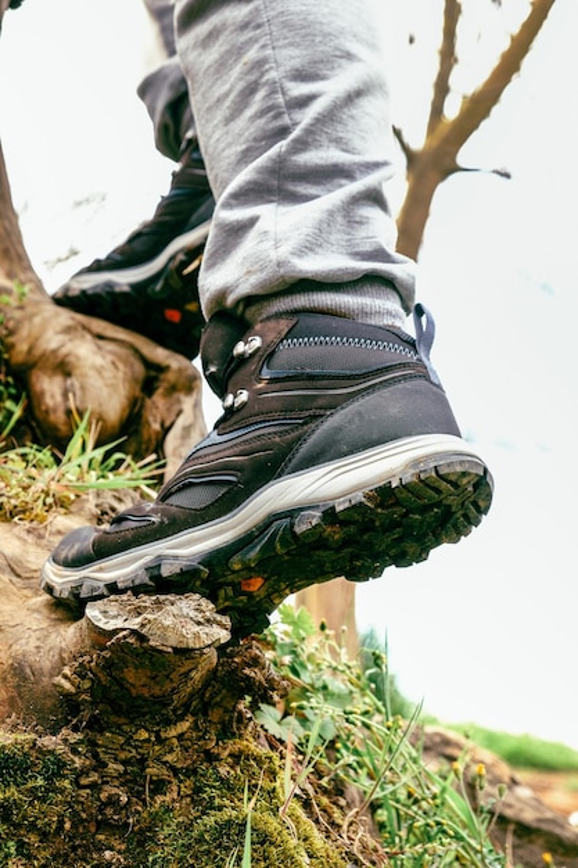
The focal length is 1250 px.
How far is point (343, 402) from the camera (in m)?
0.802
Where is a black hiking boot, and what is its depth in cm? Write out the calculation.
Pixel: (295, 474)
Edge pixels: (54, 595), (441, 395)
Size in the image = sqrt((441 - 54)^2 + (595 - 395)^2) = 436 px
Physical size ≈ 27.9 cm
Distance = focal length * physical size / size in the image = 1250 * 27.9 / 436 = 80.0 cm
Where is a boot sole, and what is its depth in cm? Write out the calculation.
Pixel: (304, 531)
Edge pixels: (58, 598), (491, 477)
Size in the image = sqrt((491 - 58)^2 + (598 - 477)^2) = 450 px
Physical size ≈ 28.1 cm
Distance = focal length * physical size / size in the image = 1250 * 28.1 / 450 = 78.1 cm
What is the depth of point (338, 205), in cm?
81.0
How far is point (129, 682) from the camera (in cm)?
71.5
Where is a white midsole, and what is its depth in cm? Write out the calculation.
Pixel: (272, 505)
Edge pixels: (51, 584), (459, 438)
Size in the image = sqrt((459 - 51)^2 + (584 - 438)^2) = 433 px
Physical size ≈ 27.0 cm
Distance = focal length * physical size / size in the image = 1250 * 27.0 / 433 = 77.9 cm
